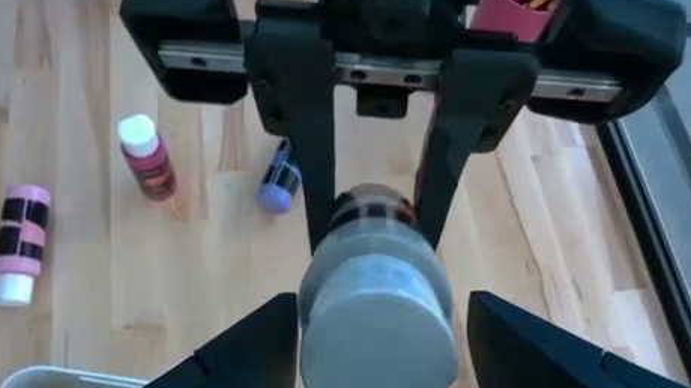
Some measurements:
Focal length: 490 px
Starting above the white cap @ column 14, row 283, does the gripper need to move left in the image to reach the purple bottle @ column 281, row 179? no
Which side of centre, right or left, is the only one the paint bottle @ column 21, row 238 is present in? left
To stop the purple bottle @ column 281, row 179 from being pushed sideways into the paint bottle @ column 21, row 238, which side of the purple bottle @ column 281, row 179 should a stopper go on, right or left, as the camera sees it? left
